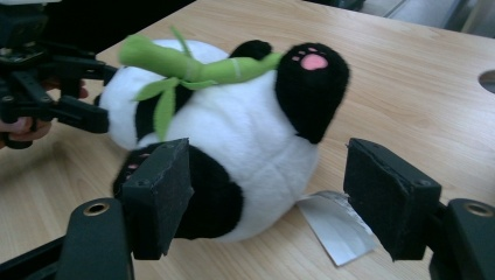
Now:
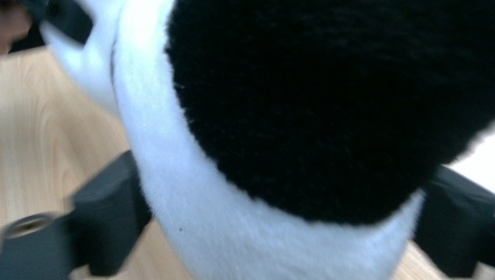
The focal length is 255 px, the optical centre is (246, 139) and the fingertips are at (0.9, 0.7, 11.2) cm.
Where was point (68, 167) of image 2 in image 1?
[80, 176]
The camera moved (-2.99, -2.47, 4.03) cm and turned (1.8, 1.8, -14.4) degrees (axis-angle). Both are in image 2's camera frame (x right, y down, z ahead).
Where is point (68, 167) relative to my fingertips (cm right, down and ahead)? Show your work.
Same point in image 1: (80, 176)
Lens distortion: small
With the camera's turn undone = (80, 176) rotated by (-1.8, -1.8, 14.4) degrees = (63, 140)
Disparity in y = 140 − 167 = -27 px
Pixels from centre = 140 − 139 = 1 px
Depth = (focal length × move down − pixels from centre × move ahead) / disparity = (255 × (-2.47) − 1 × 4.03) / (-27) = (-629.85 − 4.03) / (-27) = -633.88 / (-27) = 23.5 cm
Right of the camera ≈ -16.7 cm
Down from the camera ≈ 2.6 cm
Offset = (right, down, depth) − fingertips = (-16.7, 2.6, 23.5) − (0.9, 0.7, 11.2) = (-17.6, 1.9, 12.3) cm
Would the fingertips close on that exact spot? no
